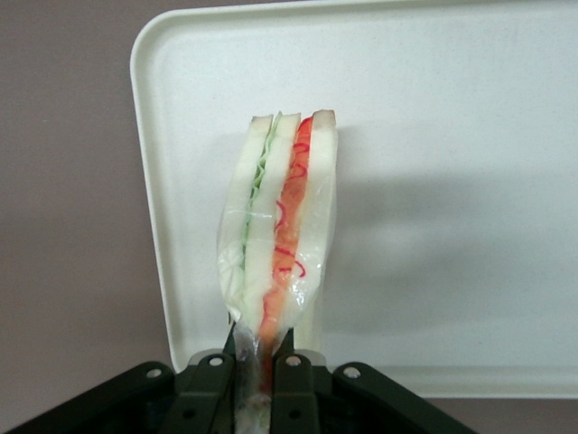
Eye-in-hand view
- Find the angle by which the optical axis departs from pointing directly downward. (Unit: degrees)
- 14 deg
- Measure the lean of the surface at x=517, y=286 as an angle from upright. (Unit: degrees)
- 90 deg
